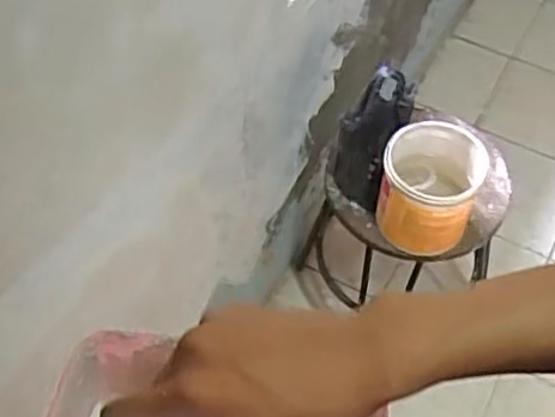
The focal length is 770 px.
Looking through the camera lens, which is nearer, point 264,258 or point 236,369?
point 236,369

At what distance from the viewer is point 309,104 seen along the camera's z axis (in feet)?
4.733

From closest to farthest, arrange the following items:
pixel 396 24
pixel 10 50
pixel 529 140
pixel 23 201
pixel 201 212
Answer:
pixel 10 50
pixel 23 201
pixel 201 212
pixel 396 24
pixel 529 140

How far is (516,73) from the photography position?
2.150 meters

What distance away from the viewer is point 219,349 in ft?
1.207

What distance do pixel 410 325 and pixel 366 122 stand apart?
0.901 metres

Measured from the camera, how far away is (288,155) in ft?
4.725

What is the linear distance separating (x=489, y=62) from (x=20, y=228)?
1.681 meters

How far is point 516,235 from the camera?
71.15 inches

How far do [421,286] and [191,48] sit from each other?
3.160 ft

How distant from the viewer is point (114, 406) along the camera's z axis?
0.379 metres

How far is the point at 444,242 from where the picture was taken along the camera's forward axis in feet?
4.040

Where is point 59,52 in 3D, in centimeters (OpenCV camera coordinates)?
(-21.3, -15.3, 74.9)

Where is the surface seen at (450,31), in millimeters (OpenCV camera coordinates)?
(515, -527, 2279)

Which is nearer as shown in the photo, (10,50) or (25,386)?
(10,50)

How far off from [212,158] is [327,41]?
364mm

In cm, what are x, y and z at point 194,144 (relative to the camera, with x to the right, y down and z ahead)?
(-11.9, -9.2, 110.1)

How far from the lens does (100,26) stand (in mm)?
789

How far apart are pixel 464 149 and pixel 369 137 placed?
15.4 cm

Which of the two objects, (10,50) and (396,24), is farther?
(396,24)

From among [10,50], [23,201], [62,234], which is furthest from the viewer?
[62,234]

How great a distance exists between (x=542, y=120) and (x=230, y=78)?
122.0 centimetres

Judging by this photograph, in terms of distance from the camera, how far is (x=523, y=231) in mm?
1816
